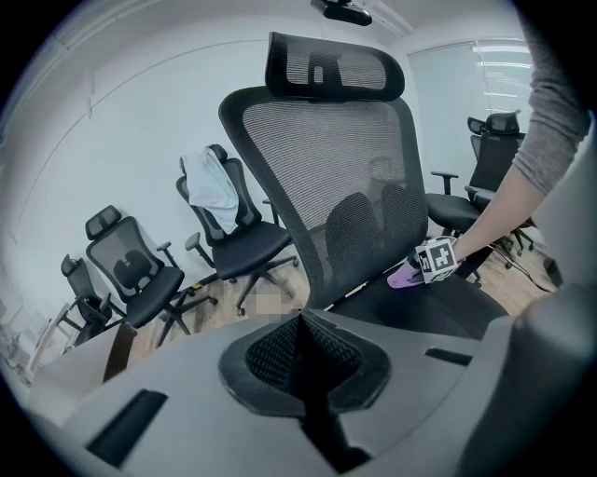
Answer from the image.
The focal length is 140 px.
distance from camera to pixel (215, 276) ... 1323 millimeters
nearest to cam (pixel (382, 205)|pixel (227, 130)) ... pixel (227, 130)
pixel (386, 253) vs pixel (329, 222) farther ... pixel (386, 253)
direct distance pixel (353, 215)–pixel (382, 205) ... 97 millimeters
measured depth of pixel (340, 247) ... 291 millimeters
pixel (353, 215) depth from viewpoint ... 289 millimeters
